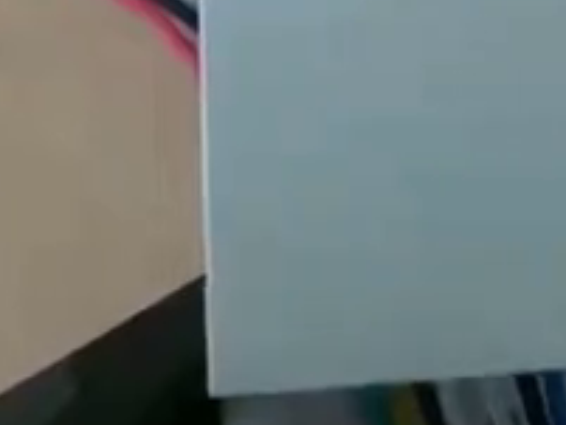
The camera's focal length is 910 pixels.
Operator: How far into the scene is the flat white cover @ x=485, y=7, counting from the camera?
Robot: 7.7 centimetres
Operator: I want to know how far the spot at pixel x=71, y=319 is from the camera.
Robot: 13.4 centimetres
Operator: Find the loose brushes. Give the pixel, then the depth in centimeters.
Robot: loose brushes not visible
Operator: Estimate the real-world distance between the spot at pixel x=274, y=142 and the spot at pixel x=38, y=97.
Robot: 7.0 centimetres
